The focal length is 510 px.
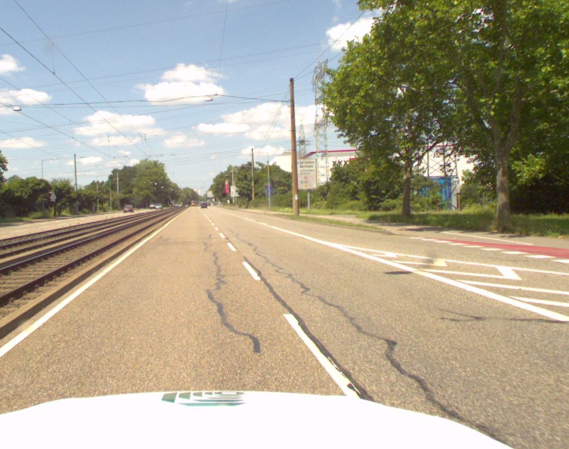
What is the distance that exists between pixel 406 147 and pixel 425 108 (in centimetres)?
237

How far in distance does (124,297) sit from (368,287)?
13.6ft

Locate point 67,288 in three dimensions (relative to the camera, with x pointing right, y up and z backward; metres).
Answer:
(-3.82, -1.11, -8.36)

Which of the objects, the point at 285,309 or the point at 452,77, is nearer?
the point at 285,309

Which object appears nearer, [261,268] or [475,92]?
[261,268]

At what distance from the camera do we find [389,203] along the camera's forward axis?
5535 cm

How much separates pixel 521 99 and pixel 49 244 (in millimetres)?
20101

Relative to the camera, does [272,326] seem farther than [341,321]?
No

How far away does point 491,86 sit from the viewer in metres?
24.3

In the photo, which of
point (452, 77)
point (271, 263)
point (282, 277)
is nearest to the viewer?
point (282, 277)

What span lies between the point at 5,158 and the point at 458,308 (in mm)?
57757

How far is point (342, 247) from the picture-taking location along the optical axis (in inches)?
650

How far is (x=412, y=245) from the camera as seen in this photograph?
17485mm

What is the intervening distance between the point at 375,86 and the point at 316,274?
1288 centimetres

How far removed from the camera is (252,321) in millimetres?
6462

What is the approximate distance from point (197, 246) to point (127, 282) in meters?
7.72

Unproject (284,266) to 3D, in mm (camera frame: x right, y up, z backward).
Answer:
(-107, -961, -12047)

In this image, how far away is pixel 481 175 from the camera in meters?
41.3

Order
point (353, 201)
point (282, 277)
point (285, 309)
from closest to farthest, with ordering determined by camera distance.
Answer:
1. point (285, 309)
2. point (282, 277)
3. point (353, 201)

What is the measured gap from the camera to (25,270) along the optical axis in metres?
12.4

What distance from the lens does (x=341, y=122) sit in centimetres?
2846

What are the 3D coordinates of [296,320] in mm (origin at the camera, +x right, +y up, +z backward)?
(86, -1189, -6609)

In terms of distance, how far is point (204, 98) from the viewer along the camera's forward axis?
34559mm
